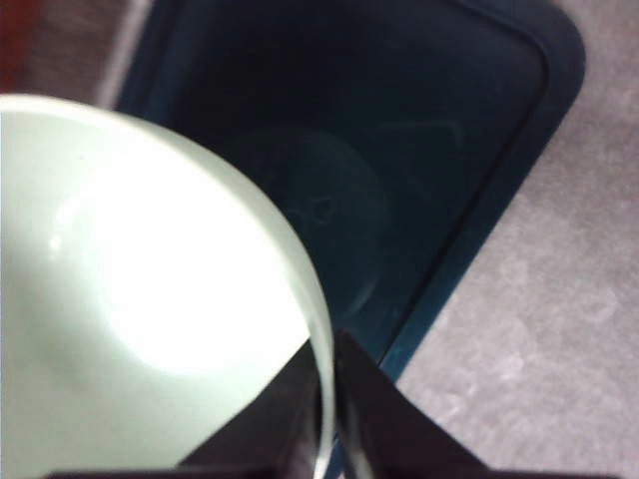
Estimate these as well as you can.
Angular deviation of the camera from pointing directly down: 16 degrees
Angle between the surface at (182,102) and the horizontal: 1 degree
